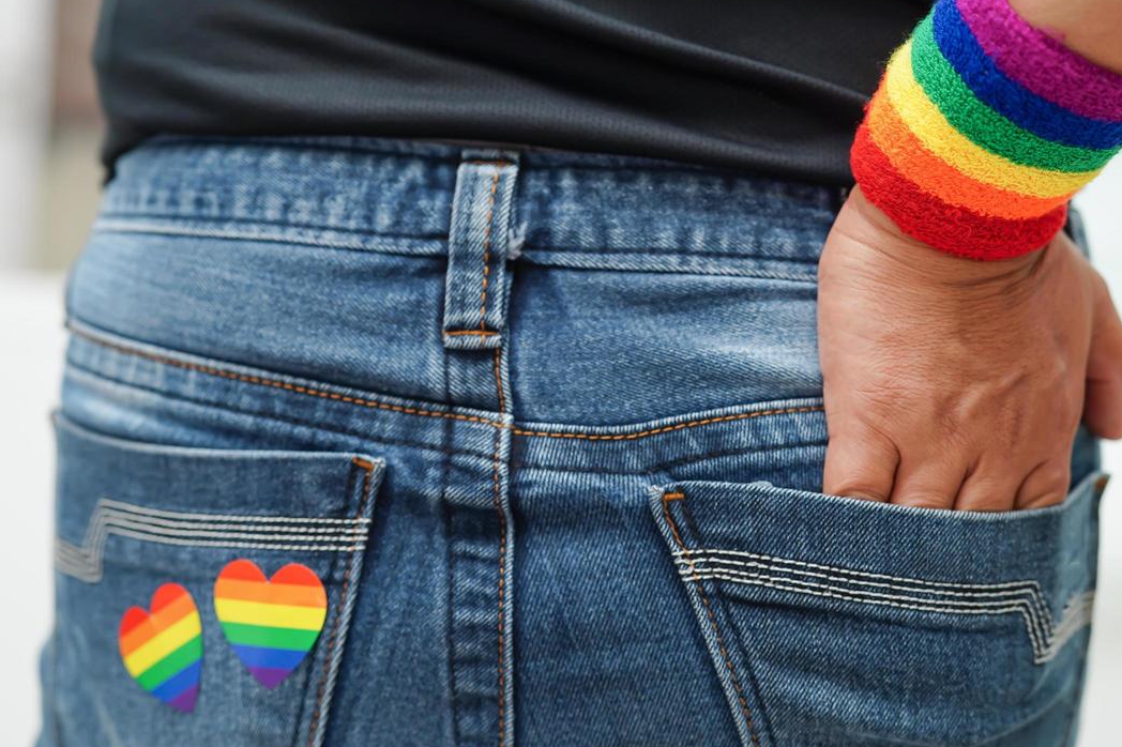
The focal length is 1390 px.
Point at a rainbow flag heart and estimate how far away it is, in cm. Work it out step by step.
Pixel: (164, 646)
Opposite edges: (157, 587), (173, 709)
Apparent size = √((173 - 157)² + (709 - 587)²) = 123 px
Real size ≈ 3.6 cm
Depth = focal length · real size / apparent size = 1390 · 3.6 / 123 = 40.7 cm
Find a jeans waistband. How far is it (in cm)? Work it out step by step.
Pixel: (427, 186)
Opposite edges: (112, 180), (830, 224)
Apparent size = √((830 - 112)² + (224 - 180)²) = 719 px
Real size ≈ 20.2 cm
Depth = focal length · real size / apparent size = 1390 · 20.2 / 719 = 39.1 cm
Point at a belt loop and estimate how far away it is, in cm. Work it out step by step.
Pixel: (479, 249)
Opposite edges: (469, 348), (488, 149)
Apparent size = √((488 - 469)² + (348 - 149)²) = 200 px
Real size ≈ 5.5 cm
Depth = focal length · real size / apparent size = 1390 · 5.5 / 200 = 38.2 cm
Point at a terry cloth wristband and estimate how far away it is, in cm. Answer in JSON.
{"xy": [991, 123], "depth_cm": 35.6}
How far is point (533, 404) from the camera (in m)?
0.38
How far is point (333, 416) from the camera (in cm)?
38.5
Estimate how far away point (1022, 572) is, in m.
0.39
